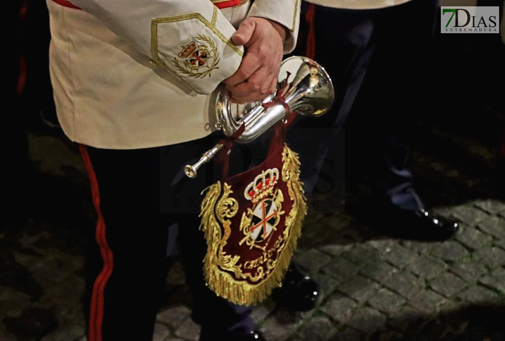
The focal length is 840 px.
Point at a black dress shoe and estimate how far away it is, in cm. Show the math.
Position in the image: (415, 224)
Edge pixels: (377, 219), (456, 230)
Apparent size = sqrt((456 - 377)^2 + (230 - 219)^2) = 80 px
Physical size ≈ 24.0 cm
Distance from the camera = focal length * physical size / apparent size = 840 * 24.0 / 80 = 252.0 cm
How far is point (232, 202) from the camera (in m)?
1.81
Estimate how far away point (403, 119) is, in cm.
251.3
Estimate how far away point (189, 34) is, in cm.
157.3
